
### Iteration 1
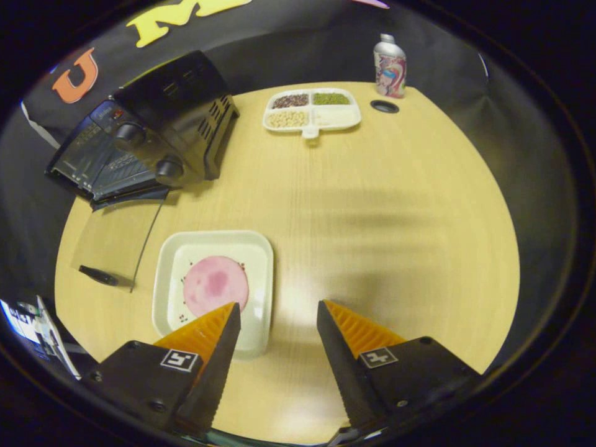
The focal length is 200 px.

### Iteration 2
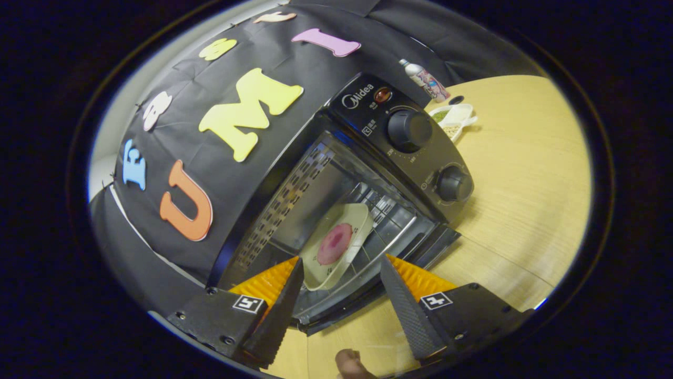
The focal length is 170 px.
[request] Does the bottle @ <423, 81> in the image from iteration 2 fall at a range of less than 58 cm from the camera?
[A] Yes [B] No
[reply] A
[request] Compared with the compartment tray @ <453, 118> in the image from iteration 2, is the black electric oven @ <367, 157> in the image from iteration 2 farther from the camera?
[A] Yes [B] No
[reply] B

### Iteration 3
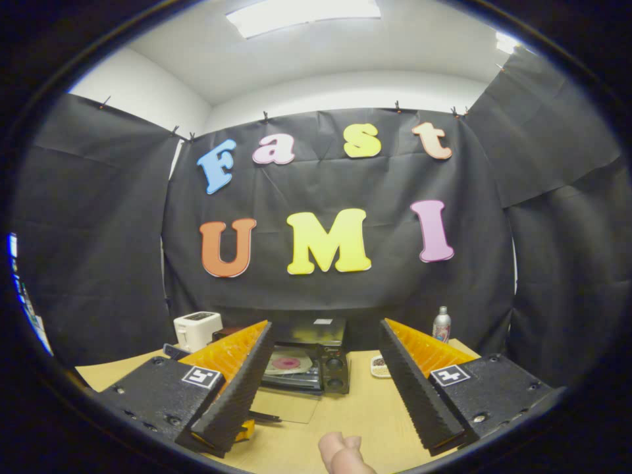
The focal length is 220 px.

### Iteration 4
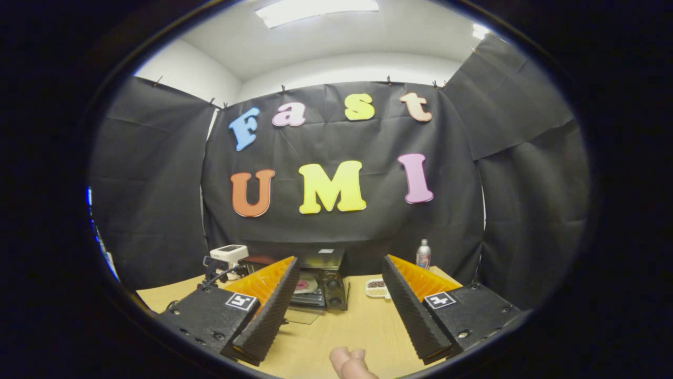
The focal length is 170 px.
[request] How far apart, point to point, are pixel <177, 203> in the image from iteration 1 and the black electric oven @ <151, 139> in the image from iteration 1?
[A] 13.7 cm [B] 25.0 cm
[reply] A
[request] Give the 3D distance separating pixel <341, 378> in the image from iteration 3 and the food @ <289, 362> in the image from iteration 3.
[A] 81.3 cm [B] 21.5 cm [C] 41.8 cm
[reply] B
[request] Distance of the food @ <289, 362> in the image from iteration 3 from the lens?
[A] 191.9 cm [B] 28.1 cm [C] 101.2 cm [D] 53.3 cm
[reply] D
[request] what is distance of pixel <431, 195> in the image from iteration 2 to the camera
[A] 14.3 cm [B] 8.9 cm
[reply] A
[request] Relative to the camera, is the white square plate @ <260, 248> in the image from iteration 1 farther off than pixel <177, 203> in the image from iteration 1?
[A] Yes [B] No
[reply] B
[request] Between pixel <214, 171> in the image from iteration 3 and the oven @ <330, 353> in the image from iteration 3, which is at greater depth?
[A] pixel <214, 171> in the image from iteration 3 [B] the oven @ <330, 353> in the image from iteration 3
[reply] A
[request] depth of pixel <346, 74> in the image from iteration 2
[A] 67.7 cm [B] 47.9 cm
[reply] B
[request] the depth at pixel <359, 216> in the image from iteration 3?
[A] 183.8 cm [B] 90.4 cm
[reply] B
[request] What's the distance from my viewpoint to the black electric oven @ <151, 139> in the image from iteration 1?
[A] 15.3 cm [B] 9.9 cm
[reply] A
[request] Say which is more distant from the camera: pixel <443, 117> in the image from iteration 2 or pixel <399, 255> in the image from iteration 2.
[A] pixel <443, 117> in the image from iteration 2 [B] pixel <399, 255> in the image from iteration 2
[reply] A
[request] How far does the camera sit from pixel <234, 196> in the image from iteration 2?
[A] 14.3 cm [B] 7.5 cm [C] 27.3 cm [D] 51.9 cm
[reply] D
